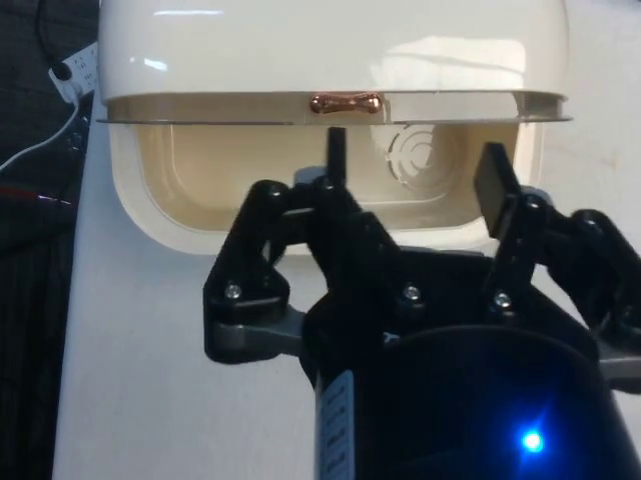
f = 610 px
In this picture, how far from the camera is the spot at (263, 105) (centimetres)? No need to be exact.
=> 36cm
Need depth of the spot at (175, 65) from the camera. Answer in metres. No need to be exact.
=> 0.36m
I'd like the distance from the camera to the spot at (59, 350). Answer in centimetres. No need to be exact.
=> 132cm
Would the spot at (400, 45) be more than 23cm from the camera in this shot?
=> yes
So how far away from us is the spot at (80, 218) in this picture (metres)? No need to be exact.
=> 0.64m
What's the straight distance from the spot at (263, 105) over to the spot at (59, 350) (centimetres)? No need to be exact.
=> 113cm
